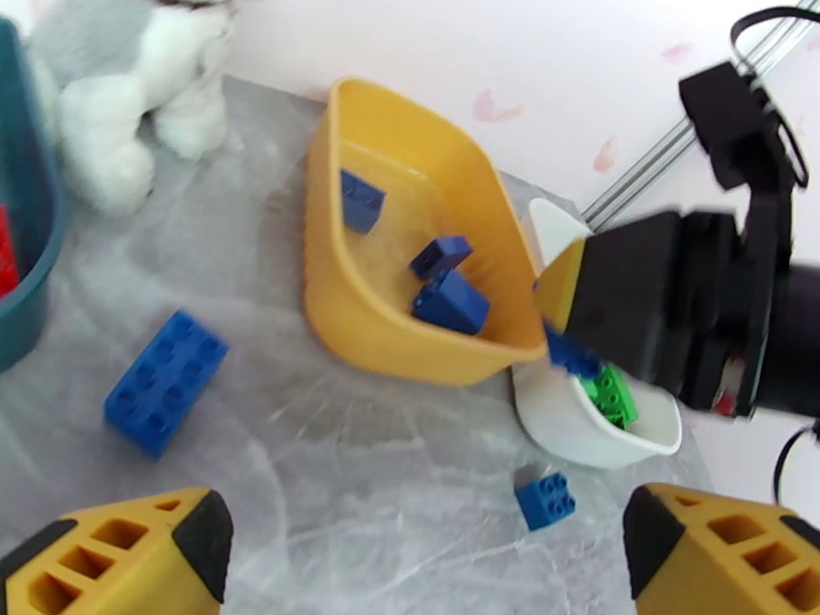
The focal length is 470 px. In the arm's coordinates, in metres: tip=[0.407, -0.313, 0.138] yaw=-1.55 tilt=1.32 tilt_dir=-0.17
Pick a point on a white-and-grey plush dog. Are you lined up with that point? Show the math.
White-and-grey plush dog: at (133, 44)
Spot straight below the gripper: (261, 569)
Error right in the picture: about -0.155 m
Error up in the picture: about 0.169 m
Picture right, in the arm's axes = (cos(yaw), sin(yaw)) = (cos(-1.55), sin(-1.55)) = (0.021, -1.000)
Picture up, in the arm's axes = (-sin(yaw), cos(yaw)) = (1.000, 0.021)
Move = error right * picture right + error up * picture up = -0.155 * (0.021, -1.000) + 0.169 * (1.000, 0.021) = (0.166, 0.159) m
New position = tip + move = (0.407, -0.313) + (0.166, 0.159) = (0.573, -0.154) m
Length of the move = sqrt(0.166^2 + 0.159^2) = 0.230 m
Lined up (within 0.02 m)? 0.230 >= 0.02, so no
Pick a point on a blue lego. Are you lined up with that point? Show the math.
Blue lego: at (167, 377)
Spot straight below the gripper: (261, 569)
Error right in the picture: about -0.063 m
Error up in the picture: about 0.067 m
Picture right, in the arm's axes = (cos(yaw), sin(yaw)) = (cos(-1.55), sin(-1.55)) = (0.021, -1.000)
Picture up, in the arm's axes = (-sin(yaw), cos(yaw)) = (1.000, 0.021)
Move = error right * picture right + error up * picture up = -0.063 * (0.021, -1.000) + 0.067 * (1.000, 0.021) = (0.066, 0.064) m
New position = tip + move = (0.407, -0.313) + (0.066, 0.064) = (0.473, -0.249) m
Length of the move = sqrt(0.066^2 + 0.064^2) = 0.092 m
Lined up (within 0.02 m)? 0.092 >= 0.02, so no
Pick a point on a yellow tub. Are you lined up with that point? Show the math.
Yellow tub: at (441, 183)
Spot straight below the gripper: (261, 569)
Error right in the picture: about 0.090 m
Error up in the picture: about 0.343 m
Picture right, in the arm's axes = (cos(yaw), sin(yaw)) = (cos(-1.55), sin(-1.55)) = (0.021, -1.000)
Picture up, in the arm's axes = (-sin(yaw), cos(yaw)) = (1.000, 0.021)
Move = error right * picture right + error up * picture up = 0.090 * (0.021, -1.000) + 0.343 * (1.000, 0.021) = (0.345, -0.083) m
New position = tip + move = (0.407, -0.313) + (0.345, -0.083) = (0.752, -0.396) m
Length of the move = sqrt(0.345^2 + (-0.083)^2) = 0.355 m
Lined up (within 0.02 m)? 0.355 >= 0.02, so no
